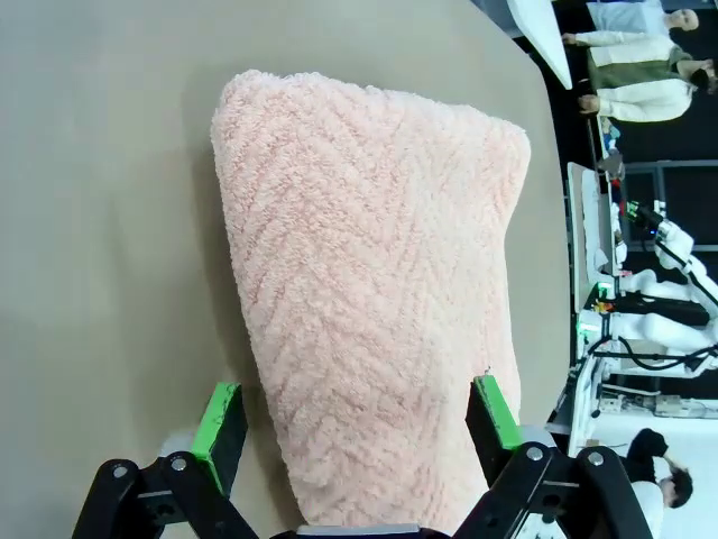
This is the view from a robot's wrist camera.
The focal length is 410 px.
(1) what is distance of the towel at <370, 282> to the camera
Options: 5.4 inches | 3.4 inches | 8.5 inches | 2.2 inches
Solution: 5.4 inches
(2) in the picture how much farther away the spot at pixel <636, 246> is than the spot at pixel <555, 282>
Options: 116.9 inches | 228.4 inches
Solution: 116.9 inches
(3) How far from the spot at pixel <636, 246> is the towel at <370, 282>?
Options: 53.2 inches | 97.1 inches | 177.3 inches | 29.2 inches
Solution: 177.3 inches
